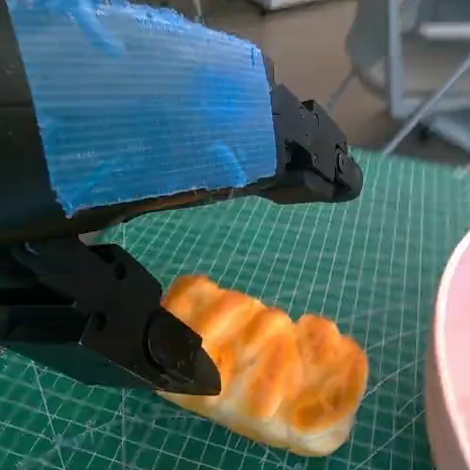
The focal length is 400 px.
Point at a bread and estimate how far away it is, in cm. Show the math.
Pixel: (294, 377)
Endpoints: (234, 430), (276, 308)
Span in the image = √((276 - 234)² + (430 - 308)²) = 129 px
True span ≈ 5.8 cm
Distance from the camera = focal length · true span / span in the image = 400 · 5.8 / 129 = 18.0 cm
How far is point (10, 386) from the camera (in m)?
0.201
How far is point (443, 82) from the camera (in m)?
0.979
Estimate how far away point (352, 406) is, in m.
0.165
